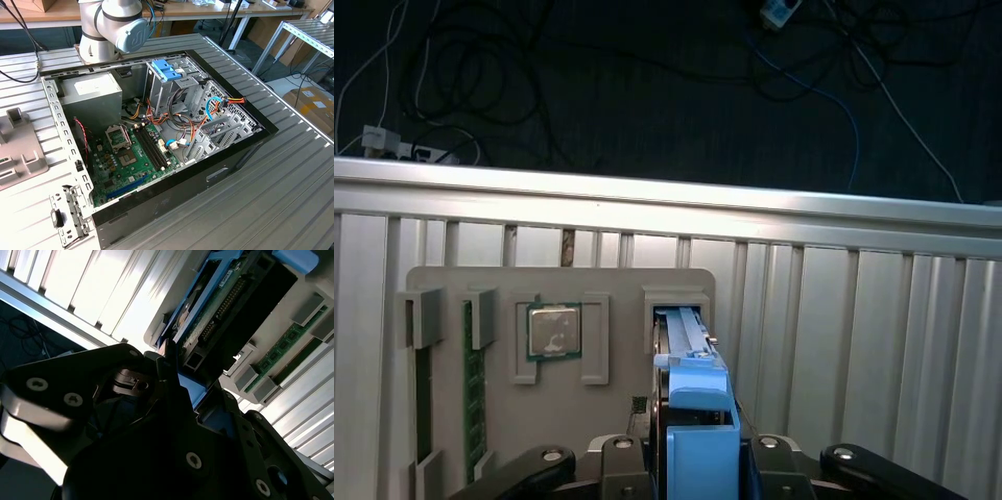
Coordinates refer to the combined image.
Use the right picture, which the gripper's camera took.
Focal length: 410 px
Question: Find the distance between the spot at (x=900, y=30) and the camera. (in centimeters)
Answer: ~109.9 centimeters

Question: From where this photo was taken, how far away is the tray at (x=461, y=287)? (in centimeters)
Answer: ~27.4 centimeters

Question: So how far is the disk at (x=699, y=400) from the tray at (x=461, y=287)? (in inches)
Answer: ~8.5 inches

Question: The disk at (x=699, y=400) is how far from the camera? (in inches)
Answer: ~4.5 inches

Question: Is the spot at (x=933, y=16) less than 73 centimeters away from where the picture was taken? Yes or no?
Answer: no

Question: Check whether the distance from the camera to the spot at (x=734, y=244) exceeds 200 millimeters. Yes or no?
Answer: yes

